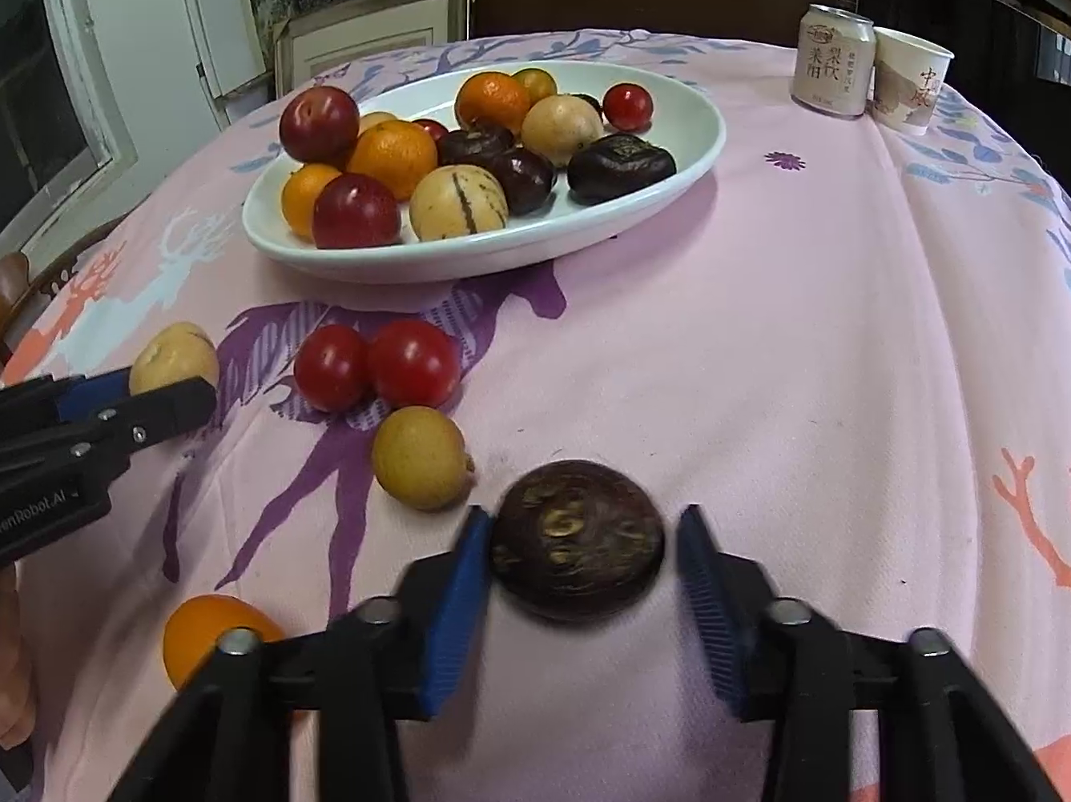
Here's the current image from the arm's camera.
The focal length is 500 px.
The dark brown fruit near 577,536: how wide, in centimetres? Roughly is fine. 4 cm
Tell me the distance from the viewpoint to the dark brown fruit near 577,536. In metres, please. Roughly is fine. 0.10 m
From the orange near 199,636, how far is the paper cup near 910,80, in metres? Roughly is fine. 0.50 m
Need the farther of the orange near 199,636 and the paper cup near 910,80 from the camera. the paper cup
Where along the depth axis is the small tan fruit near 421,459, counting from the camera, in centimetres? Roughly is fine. 12 cm
